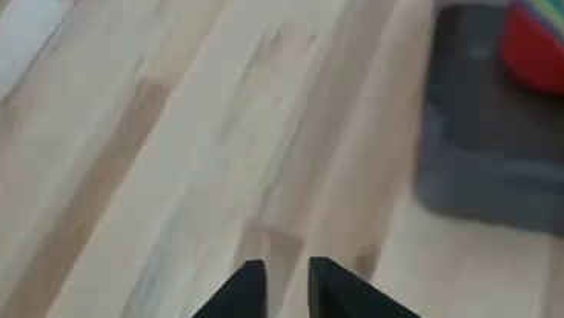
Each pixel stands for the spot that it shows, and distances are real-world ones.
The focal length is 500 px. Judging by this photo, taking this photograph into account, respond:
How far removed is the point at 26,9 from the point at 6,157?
154 mm

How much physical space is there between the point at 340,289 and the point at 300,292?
207 millimetres

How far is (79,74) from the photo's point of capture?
1.261ft

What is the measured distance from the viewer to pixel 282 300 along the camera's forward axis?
0.28 metres

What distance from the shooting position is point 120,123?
35.6 cm

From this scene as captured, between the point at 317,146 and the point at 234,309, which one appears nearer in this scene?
the point at 234,309

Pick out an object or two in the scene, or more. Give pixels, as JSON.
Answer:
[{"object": "basket", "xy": [541, 143]}]

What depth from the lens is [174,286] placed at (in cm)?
29.1

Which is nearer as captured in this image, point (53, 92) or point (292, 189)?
point (292, 189)

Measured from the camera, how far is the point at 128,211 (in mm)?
319

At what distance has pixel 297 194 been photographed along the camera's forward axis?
0.32 m

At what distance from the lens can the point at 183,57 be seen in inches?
15.17

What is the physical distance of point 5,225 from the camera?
319 millimetres

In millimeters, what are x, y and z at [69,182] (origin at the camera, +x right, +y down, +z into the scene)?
(-148, 16, 334)

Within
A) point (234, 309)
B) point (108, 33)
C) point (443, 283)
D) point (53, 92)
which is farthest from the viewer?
point (108, 33)

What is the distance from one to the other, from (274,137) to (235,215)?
0.205 feet

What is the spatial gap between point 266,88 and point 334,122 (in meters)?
0.06

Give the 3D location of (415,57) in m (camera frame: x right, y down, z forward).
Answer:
(0.094, -0.072, 0.371)
